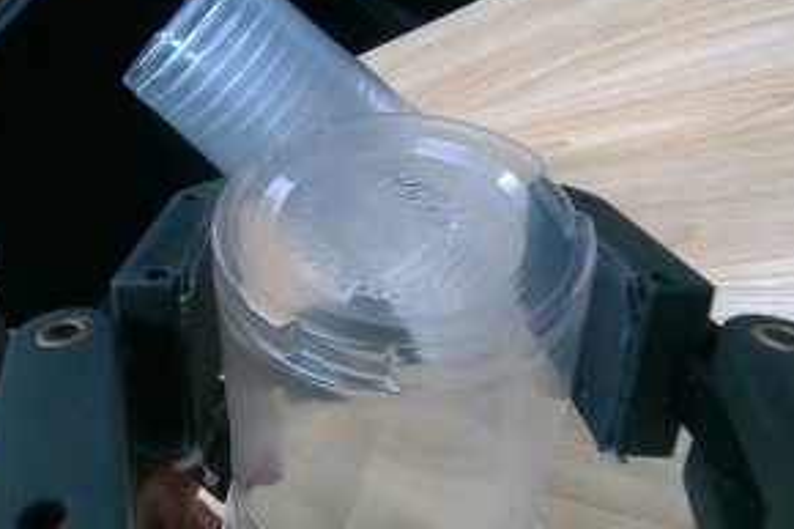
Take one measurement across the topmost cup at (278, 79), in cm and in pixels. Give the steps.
True size ≈ 5.1 cm
Edges: (211, 158), (322, 30)
Size in the image = sqrt((322 - 211)^2 + (158 - 30)^2) = 169 px
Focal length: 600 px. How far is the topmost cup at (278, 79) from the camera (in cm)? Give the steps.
Distance from the camera = focal length * true size / size in the image = 600 * 5.1 / 169 = 18.1 cm
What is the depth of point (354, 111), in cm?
17.3
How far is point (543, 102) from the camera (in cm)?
34.3
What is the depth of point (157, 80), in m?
0.168
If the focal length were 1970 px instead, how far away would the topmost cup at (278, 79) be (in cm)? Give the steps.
Distance from the camera = focal length * true size / size in the image = 1970 * 5.1 / 169 = 59.4 cm
